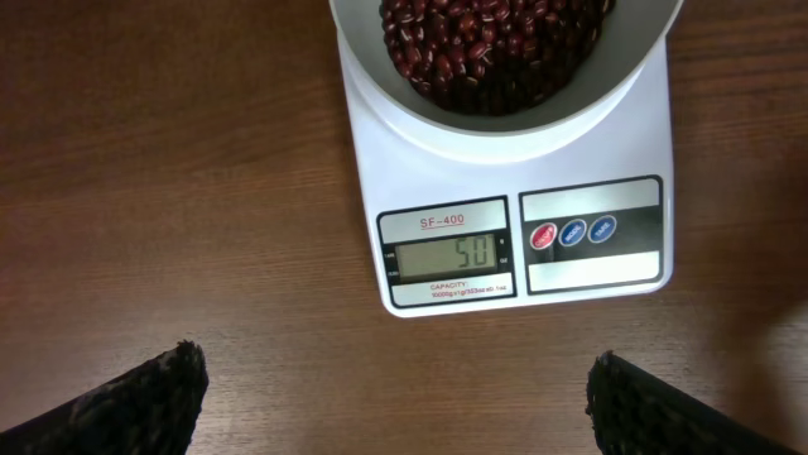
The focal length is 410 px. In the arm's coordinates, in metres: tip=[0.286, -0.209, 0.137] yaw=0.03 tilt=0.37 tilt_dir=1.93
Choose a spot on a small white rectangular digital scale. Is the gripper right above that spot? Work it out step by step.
Small white rectangular digital scale: pixel (539, 231)
Where the gripper would land: (431, 265)
Gap right in the image ≈ 0.055 m
Gap up in the image ≈ 0.019 m
Image right, in the arm's axes = (cos(yaw), sin(yaw)) = (cos(0.03), sin(0.03)) = (1.000, 0.030)
Image up, in the arm's axes = (-sin(yaw), cos(yaw)) = (-0.030, 1.000)
Move = gap right * image right + gap up * image up = 0.055 * (1.000, 0.030) + 0.019 * (-0.030, 1.000) = (0.054, 0.021) m
New position = tip + move = (0.286, -0.209) + (0.054, 0.021) = (0.340, -0.188) m
Length of the move = sqrt(0.054^2 + 0.021^2) = 0.058 m
Lined up (within 0.02 m)? 0.058 >= 0.02, so no
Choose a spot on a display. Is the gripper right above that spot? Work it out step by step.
Display: pixel (458, 257)
Where the gripper would land: (431, 265)
Gap right in the image ≈ 0.014 m
Gap up in the image ≈ 0.005 m
Image right, in the arm's axes = (cos(yaw), sin(yaw)) = (cos(0.03), sin(0.03)) = (1.000, 0.030)
Image up, in the arm's axes = (-sin(yaw), cos(yaw)) = (-0.030, 1.000)
Move = gap right * image right + gap up * image up = 0.014 * (1.000, 0.030) + 0.005 * (-0.030, 1.000) = (0.014, 0.005) m
New position = tip + move = (0.286, -0.209) + (0.014, 0.005) = (0.300, -0.204) m
Length of the move = sqrt(0.014^2 + 0.005^2) = 0.015 m
Lined up (within 0.02 m)? 0.015 < 0.02, so yes
